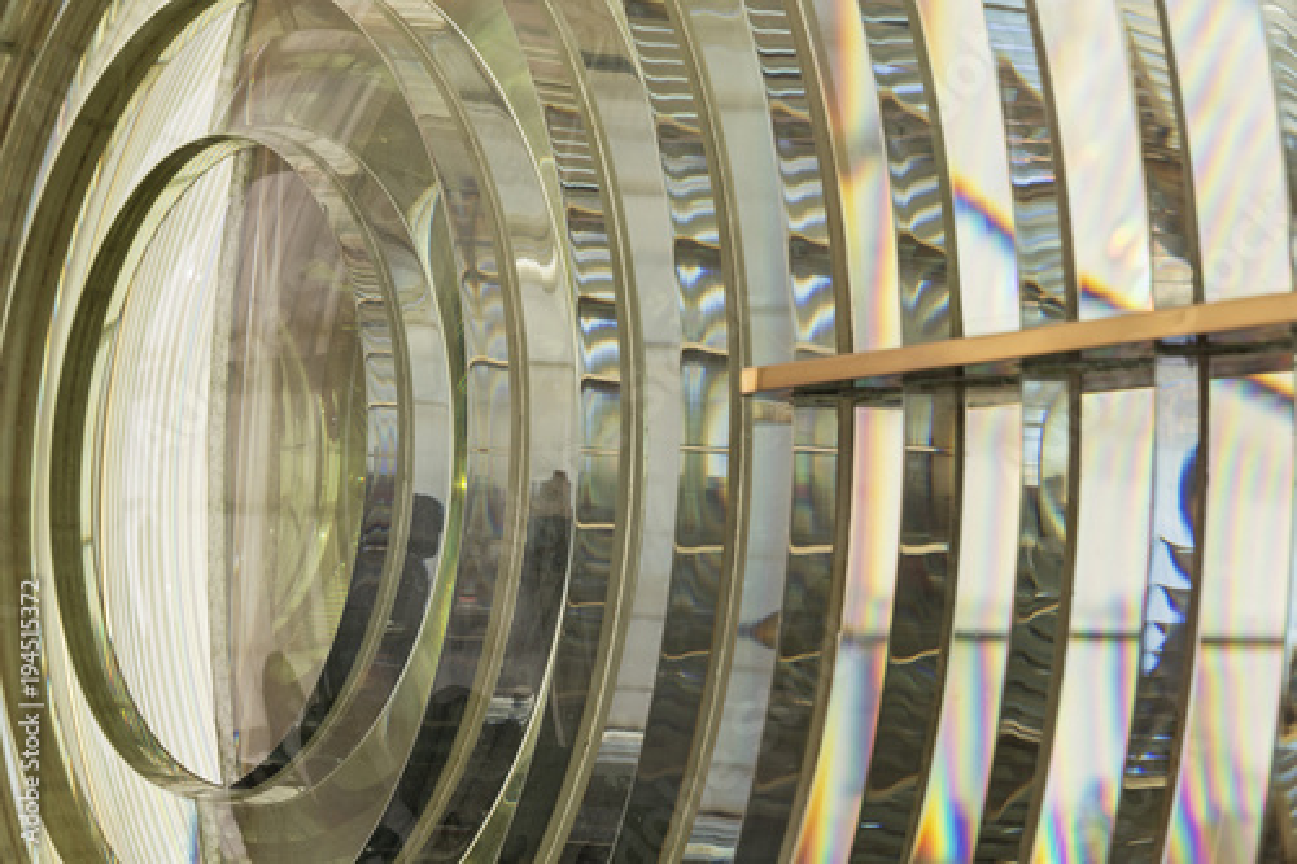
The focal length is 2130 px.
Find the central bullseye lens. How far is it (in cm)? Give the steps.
Position in the image: (229, 463)
Edges: (214, 779), (245, 151)
Size in pixels = √((245 − 214)² + (779 − 151)²) = 629 px
Actual size ≈ 29.0 cm
Distance from the camera = focal length × actual size / size in pixels = 2130 × 29.0 / 629 = 98.2 cm
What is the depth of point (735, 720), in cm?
66.6
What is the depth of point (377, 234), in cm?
85.4
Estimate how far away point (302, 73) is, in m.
0.922
